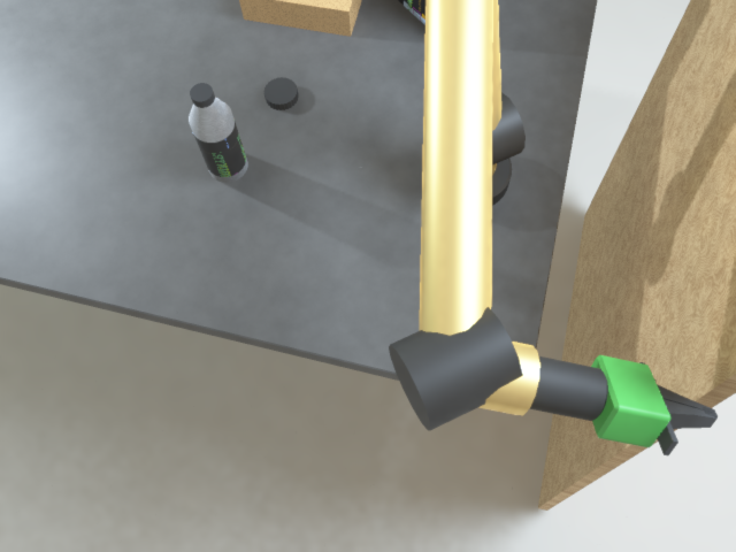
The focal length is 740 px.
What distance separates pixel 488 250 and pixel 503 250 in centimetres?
36.5

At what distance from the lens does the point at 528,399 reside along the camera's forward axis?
26.41 inches

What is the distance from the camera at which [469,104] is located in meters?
0.695

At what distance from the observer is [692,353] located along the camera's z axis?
0.797 metres

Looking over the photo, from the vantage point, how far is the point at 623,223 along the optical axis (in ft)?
4.367

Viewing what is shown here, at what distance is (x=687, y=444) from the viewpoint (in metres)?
1.612

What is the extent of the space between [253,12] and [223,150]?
0.313 meters

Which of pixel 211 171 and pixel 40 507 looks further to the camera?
pixel 40 507

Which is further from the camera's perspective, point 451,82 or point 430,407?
point 451,82

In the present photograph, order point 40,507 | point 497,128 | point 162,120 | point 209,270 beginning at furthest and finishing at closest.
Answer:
point 40,507, point 162,120, point 209,270, point 497,128

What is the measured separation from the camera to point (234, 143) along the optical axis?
1.036 m

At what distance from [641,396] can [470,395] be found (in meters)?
0.166

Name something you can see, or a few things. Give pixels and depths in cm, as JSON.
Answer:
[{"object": "bottle", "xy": [216, 135], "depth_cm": 99.6}, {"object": "cap", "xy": [281, 93], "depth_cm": 115.0}]

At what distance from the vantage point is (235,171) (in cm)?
108.6

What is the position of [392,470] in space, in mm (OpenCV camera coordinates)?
(54, 423, 1607)

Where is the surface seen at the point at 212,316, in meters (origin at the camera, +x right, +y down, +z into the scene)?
(-0.214, 0.056, 1.017)

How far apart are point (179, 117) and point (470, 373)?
715 millimetres

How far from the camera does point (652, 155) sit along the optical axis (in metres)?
1.219
